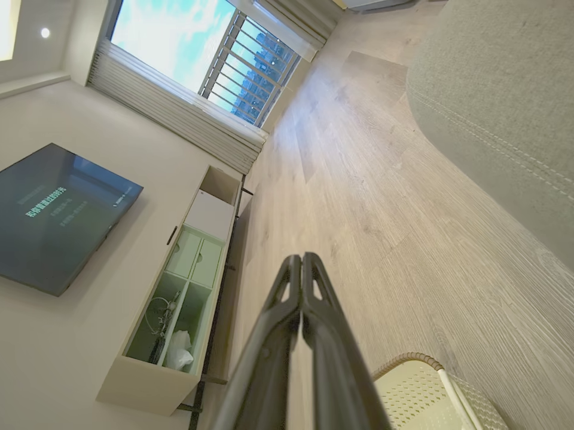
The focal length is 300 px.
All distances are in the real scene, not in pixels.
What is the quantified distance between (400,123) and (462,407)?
3.082 feet

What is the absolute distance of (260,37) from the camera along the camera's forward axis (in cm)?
357.1

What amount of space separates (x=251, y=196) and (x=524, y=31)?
9.388ft

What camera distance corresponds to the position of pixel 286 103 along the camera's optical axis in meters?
3.730

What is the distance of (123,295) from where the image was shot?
1.834 metres

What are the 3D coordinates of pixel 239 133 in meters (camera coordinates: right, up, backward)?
(-0.601, 1.033, -3.812)

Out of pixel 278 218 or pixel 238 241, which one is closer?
pixel 278 218

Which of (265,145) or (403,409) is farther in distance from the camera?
(265,145)

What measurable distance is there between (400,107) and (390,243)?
597 mm

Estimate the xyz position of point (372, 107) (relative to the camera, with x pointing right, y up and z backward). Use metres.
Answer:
(0.396, 0.497, -1.358)

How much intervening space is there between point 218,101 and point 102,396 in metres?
3.424

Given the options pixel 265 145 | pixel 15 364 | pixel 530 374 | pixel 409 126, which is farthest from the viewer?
pixel 265 145

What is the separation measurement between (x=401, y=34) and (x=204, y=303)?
1788 mm

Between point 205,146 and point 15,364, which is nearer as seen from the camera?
point 15,364

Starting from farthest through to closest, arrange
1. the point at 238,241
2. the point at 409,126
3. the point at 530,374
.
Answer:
the point at 238,241, the point at 409,126, the point at 530,374

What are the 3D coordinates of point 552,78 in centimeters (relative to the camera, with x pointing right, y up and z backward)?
(18.2, 9.4, -19.3)

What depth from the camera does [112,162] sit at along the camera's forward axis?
2729mm

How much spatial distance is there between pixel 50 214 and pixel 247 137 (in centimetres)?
238.9

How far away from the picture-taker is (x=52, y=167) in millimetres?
2178

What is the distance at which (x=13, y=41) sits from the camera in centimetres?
266.7

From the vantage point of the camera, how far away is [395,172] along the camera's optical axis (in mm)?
953

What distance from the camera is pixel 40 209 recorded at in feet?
6.139

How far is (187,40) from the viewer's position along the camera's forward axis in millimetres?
3554
